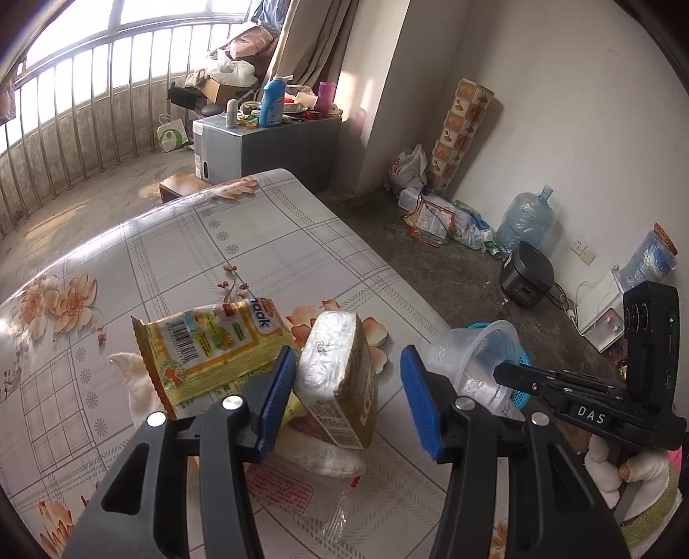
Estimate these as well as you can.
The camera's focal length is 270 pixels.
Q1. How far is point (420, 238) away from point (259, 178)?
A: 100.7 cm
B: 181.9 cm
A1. A

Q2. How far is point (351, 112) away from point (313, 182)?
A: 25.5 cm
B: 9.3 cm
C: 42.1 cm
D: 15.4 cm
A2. C

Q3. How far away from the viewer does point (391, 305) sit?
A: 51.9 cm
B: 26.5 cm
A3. B

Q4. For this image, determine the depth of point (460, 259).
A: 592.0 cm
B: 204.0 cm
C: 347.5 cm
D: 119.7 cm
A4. D

